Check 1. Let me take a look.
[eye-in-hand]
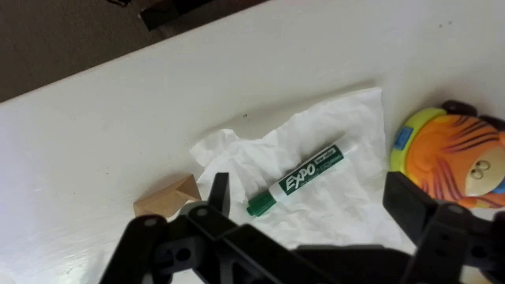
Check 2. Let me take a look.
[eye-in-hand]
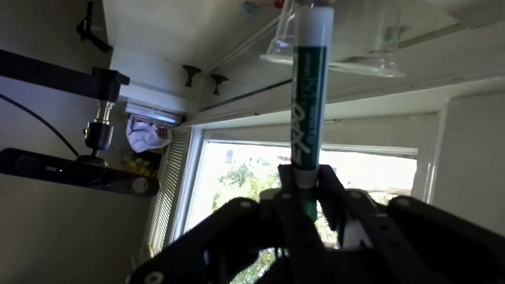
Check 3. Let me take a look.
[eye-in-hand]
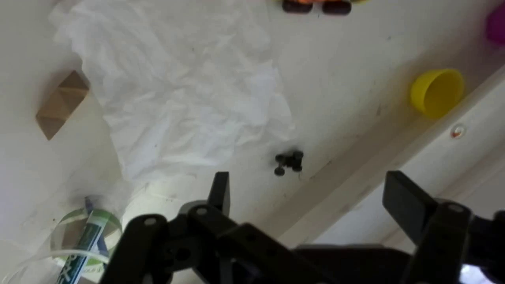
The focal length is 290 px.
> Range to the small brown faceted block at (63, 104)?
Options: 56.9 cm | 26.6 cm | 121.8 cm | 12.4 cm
26.6 cm
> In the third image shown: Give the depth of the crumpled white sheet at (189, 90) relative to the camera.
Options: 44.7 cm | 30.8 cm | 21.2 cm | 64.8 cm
30.8 cm
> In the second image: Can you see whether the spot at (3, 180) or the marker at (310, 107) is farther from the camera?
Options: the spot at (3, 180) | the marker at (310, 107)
the spot at (3, 180)
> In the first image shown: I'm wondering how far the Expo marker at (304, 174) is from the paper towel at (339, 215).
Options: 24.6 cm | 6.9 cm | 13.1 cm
6.9 cm
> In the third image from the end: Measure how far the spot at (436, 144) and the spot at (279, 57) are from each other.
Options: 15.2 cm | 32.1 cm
15.2 cm
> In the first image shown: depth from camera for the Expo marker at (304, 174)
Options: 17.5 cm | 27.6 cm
27.6 cm
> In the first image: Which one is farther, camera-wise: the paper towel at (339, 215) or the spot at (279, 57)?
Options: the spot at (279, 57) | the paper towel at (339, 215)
the paper towel at (339, 215)
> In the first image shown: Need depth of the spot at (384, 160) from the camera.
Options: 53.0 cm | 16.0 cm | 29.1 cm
29.1 cm
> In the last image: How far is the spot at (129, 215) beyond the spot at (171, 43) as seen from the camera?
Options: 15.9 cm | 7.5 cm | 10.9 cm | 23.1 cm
7.5 cm
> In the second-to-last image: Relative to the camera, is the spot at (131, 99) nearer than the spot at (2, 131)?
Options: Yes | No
Yes
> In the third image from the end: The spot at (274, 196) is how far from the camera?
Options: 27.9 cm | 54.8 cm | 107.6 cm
27.9 cm
